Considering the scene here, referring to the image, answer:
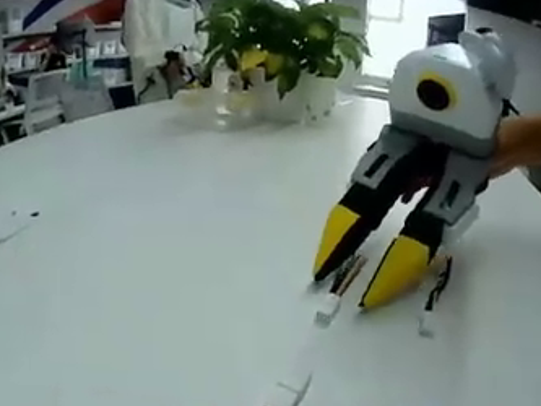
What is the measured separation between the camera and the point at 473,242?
0.921ft

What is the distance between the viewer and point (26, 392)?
0.118 metres

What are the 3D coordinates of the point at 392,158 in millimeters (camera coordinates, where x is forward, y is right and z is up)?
(230, 85, 33)

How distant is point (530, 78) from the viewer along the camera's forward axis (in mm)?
3973

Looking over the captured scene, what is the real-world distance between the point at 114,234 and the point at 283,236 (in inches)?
5.61

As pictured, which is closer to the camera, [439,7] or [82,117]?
[82,117]

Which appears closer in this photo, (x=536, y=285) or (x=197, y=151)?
(x=536, y=285)

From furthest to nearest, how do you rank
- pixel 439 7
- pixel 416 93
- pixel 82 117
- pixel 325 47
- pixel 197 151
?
pixel 439 7, pixel 82 117, pixel 325 47, pixel 197 151, pixel 416 93

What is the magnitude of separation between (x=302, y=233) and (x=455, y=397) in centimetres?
17.7

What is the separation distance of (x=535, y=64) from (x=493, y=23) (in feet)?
2.998

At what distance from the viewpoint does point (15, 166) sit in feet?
1.642

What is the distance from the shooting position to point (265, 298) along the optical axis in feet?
0.658

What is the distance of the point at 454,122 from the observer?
0.647ft

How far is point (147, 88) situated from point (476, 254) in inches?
57.20

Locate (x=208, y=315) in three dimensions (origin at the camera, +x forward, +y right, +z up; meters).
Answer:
(0.184, -0.035, -0.063)

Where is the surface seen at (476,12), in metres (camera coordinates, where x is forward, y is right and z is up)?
(4.139, 3.178, 3.235)

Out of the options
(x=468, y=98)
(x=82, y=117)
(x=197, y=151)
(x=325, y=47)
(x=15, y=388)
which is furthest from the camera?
(x=82, y=117)

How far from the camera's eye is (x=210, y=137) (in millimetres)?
611

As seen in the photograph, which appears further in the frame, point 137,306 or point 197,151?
point 197,151

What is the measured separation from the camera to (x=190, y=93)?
711mm

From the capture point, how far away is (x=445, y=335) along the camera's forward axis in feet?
0.558

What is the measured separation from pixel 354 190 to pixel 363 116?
2.838 ft

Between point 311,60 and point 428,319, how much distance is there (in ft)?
2.055
